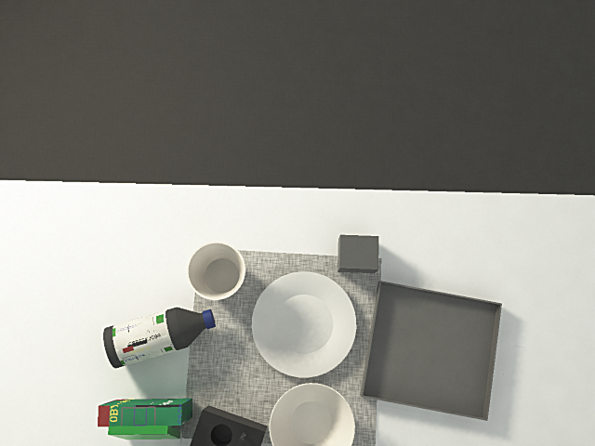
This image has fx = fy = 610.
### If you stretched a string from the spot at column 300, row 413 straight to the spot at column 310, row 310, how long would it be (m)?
0.17 meters.

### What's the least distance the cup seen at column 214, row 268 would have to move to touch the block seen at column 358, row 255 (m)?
0.15 meters.

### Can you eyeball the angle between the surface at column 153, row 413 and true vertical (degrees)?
90 degrees.

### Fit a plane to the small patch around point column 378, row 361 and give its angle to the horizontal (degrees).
0 degrees.

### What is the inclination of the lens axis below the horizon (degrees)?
79 degrees.

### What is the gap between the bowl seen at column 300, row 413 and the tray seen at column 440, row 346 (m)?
0.04 meters.

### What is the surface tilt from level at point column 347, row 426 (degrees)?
63 degrees.

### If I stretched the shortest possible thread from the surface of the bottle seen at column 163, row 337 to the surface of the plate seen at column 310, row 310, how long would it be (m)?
0.06 meters.

